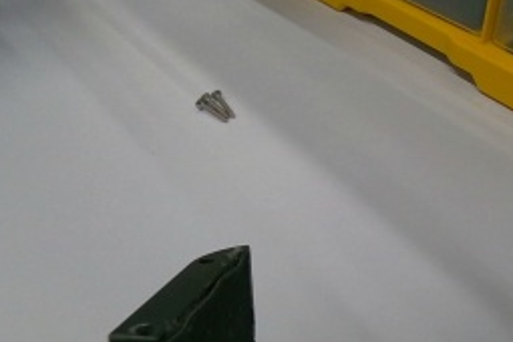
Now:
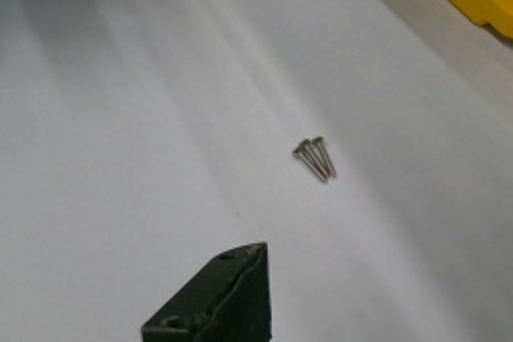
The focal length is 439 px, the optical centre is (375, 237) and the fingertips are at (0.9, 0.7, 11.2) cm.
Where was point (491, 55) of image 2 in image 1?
[353, 28]
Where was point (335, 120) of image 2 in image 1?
[230, 80]
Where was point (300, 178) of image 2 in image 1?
[205, 122]
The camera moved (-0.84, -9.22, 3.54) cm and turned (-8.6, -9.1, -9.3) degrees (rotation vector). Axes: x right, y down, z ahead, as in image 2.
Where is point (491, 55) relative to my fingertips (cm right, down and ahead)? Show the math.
In image 1: (353, 28)
Lens distortion: small
Corrected for the turn = (353, 28) rotated by (8.6, 9.1, 9.3) degrees = (467, -58)
Parallax in y = -58 - 55 = -113 px
Pixels from centre = -58 - 237 = -295 px
Depth = (focal length · move down - pixels from centre · move ahead) / parallax = (439 · (-9.22) - (-295) · 3.54) / (-113) = (-4047.58 - (-1044.3)) / (-113) = -3003.28 / (-113) = 26.6 cm
Right of the camera = (x - centre x) · depth / focal length = (491 - 375) · 26.6 / 439 = 7.0 cm
Down from the camera = (y - centre y) · depth / focal length = (55 - 237) · 26.6 / 439 = -11.0 cm
From the fingertips = (right, down, depth) - fingertips = (7.0, -11.0, 26.6) - (0.9, 0.7, 11.2) = (6.1, -11.7, 15.4) cm
Between the fingers? no
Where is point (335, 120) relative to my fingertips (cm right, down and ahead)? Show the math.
In image 1: (230, 80)
Lens distortion: small
Corrected for the turn = (230, 80) rotated by (8.6, 9.1, 9.3) degrees = (330, -9)
Parallax in y = -9 - 120 = -129 px
Pixels from centre = -9 - 237 = -246 px
Depth = (focal length · move down - pixels from centre · move ahead) / parallax = (439 · (-9.22) - (-246) · 3.54) / (-129) = (-4047.58 - (-870.84)) / (-129) = -3176.74 / (-129) = 24.6 cm
Right of the camera = (x - centre x) · depth / focal length = (335 - 375) · 24.6 / 439 = -2.2 cm
Down from the camera = (y - centre y) · depth / focal length = (120 - 237) · 24.6 / 439 = -6.6 cm
From the fingertips = (right, down, depth) - fingertips = (-2.2, -6.6, 24.6) - (0.9, 0.7, 11.2) = (-3.1, -7.3, 13.4) cm
Between the fingers? no
